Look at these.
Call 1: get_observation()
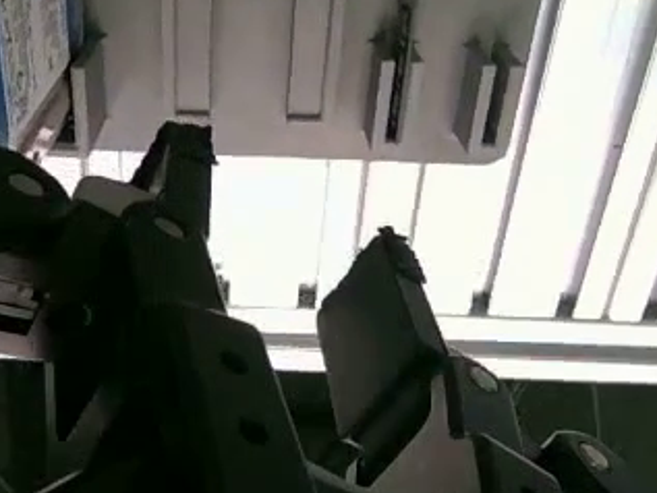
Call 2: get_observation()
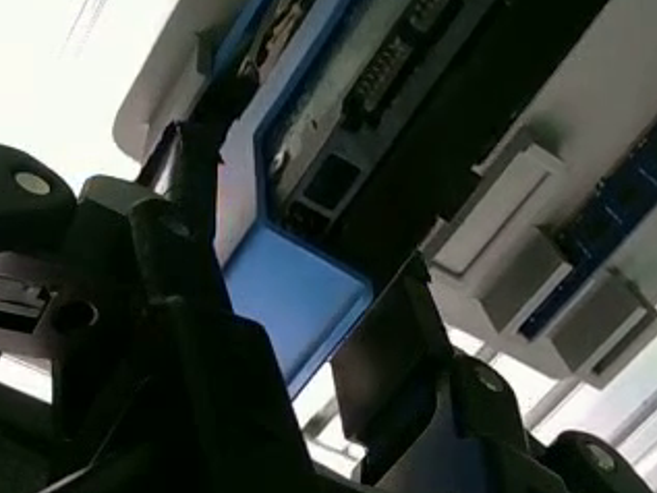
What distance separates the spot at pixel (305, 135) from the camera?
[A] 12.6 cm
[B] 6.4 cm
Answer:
[A] 12.6 cm
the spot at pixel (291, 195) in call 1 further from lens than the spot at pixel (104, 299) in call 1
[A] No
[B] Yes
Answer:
[B] Yes
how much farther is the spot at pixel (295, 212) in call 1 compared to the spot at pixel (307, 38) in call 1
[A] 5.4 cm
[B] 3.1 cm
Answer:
[A] 5.4 cm
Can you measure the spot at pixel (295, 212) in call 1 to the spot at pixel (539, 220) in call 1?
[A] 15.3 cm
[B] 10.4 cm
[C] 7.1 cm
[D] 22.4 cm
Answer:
[B] 10.4 cm
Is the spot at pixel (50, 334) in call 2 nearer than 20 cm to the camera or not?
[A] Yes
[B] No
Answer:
[A] Yes
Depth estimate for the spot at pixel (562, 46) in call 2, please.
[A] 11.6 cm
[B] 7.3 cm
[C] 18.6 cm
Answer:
[A] 11.6 cm
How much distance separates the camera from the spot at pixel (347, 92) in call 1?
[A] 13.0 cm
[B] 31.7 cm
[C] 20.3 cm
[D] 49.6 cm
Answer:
[B] 31.7 cm
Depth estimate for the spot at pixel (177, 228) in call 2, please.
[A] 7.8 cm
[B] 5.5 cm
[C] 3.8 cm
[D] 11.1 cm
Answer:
[D] 11.1 cm
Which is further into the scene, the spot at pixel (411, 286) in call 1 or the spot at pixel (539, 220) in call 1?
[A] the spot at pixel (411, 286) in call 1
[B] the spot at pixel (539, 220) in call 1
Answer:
[B] the spot at pixel (539, 220) in call 1
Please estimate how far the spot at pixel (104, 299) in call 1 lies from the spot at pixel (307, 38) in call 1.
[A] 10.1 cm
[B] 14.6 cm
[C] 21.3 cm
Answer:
[C] 21.3 cm
